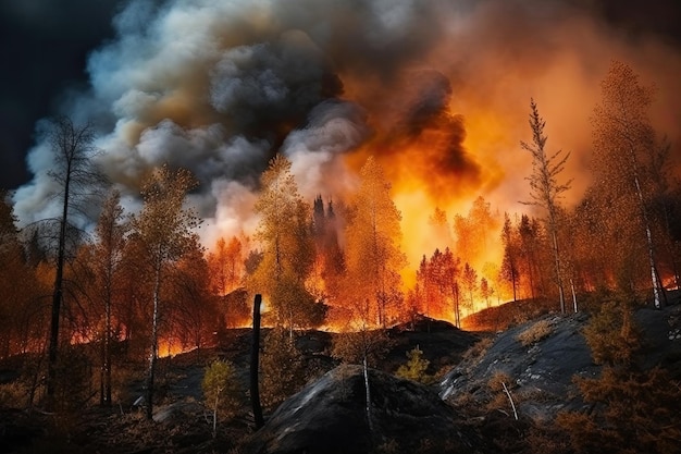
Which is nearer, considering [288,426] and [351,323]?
[288,426]

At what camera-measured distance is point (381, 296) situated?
149 ft

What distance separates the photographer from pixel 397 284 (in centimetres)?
4741

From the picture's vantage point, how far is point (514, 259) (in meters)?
78.3

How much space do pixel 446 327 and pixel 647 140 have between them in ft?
126

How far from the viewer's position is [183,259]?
26188 mm

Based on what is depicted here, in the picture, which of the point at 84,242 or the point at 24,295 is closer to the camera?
the point at 84,242

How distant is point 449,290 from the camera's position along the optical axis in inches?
3041

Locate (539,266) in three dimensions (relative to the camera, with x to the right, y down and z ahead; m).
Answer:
(34.07, 6.72, 76.31)

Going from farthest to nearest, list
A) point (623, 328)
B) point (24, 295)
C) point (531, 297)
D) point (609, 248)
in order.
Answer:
1. point (531, 297)
2. point (609, 248)
3. point (24, 295)
4. point (623, 328)

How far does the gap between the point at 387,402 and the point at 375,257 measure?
27.7 meters

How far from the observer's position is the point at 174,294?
86.6ft

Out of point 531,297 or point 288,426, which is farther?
point 531,297

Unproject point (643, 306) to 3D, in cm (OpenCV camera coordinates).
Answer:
(1735, 455, 2547)

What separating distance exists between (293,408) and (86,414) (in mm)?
14686

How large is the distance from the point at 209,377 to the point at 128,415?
4533 mm

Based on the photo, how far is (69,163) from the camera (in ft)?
71.8

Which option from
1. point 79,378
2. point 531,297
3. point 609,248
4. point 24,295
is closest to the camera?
point 79,378

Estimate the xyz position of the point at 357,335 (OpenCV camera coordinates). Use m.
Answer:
(0.93, 5.98, 24.45)

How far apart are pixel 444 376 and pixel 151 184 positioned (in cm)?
2724

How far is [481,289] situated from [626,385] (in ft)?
228

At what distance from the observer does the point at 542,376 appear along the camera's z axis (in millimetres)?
24344

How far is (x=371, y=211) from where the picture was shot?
47.3 m
